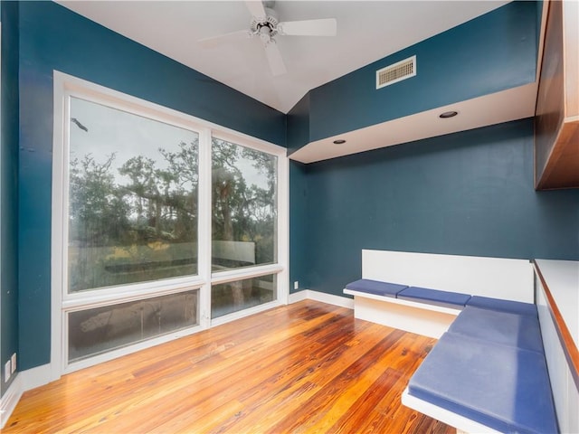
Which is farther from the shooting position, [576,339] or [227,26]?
[227,26]

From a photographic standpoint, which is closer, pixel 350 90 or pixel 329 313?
pixel 350 90

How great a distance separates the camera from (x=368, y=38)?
2.48 meters

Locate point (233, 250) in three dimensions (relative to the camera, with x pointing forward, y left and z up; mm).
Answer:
(3541, 765, -466)

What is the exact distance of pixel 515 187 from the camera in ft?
8.74

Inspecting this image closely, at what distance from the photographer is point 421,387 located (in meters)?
1.21

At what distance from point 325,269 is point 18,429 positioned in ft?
11.6

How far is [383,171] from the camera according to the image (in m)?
3.63

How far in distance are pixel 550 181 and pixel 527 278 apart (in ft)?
3.27

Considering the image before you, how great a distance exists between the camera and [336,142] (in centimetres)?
343

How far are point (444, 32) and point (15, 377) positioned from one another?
4.49 m

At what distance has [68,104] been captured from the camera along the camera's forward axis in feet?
7.37

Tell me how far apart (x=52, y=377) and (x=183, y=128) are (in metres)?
2.59

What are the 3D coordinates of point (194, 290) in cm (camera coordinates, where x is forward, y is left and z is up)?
(308, 113, -88)

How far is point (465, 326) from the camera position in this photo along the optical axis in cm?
187

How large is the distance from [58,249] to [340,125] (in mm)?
3045

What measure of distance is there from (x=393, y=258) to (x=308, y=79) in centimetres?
255

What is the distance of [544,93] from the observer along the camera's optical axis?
5.43 feet

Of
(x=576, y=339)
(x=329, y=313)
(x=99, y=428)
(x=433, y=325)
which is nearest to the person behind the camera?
(x=576, y=339)

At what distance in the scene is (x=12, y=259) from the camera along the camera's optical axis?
1.84 m

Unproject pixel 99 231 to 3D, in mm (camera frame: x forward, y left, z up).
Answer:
(2398, 1772, -131)

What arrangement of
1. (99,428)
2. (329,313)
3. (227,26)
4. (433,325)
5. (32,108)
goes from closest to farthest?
(99,428)
(32,108)
(227,26)
(433,325)
(329,313)
